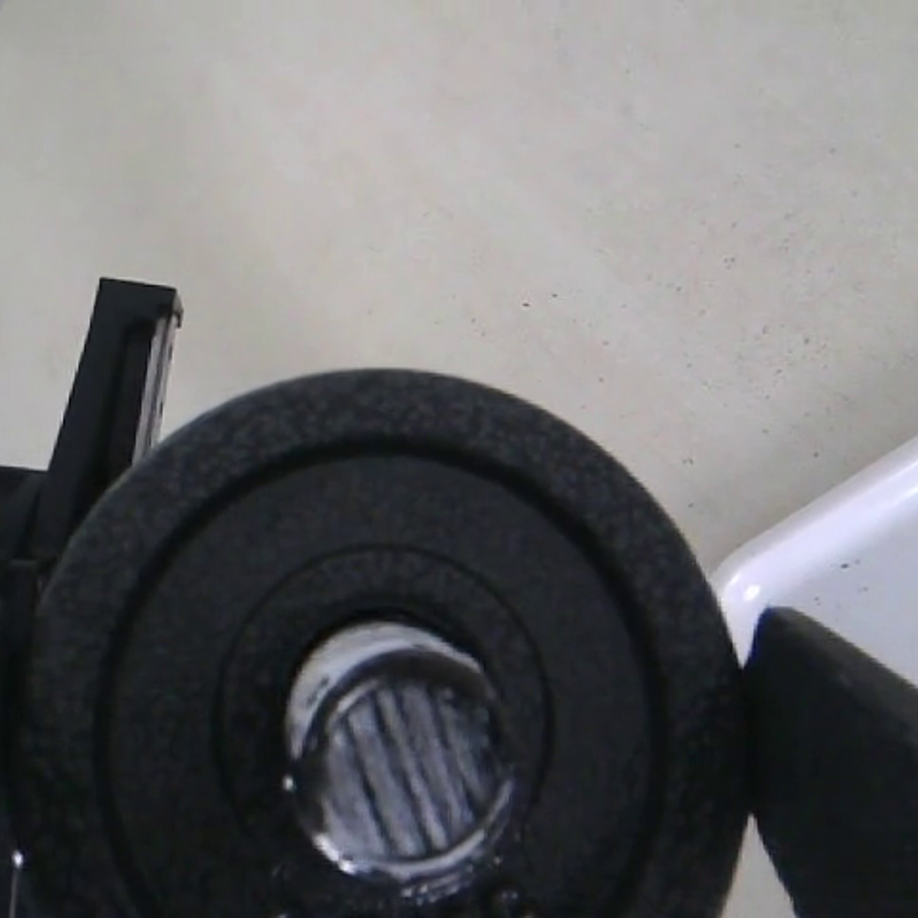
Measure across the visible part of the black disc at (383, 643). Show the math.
Real size ~ 7.7 cm
Edges: (32, 646), (727, 642)
Size in pixels = sqrt((727 - 32)**2 + (646 - 642)**2) = 695 px
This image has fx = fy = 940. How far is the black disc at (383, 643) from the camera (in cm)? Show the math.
Distance from the camera = focal length * real size / size in pixels = 940 * 7.7 / 695 = 10.4 cm
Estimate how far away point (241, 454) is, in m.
0.107
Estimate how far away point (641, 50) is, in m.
0.400
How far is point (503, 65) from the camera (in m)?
0.443
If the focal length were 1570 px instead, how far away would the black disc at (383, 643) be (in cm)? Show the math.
Distance from the camera = focal length * real size / size in pixels = 1570 * 7.7 / 695 = 17.4 cm
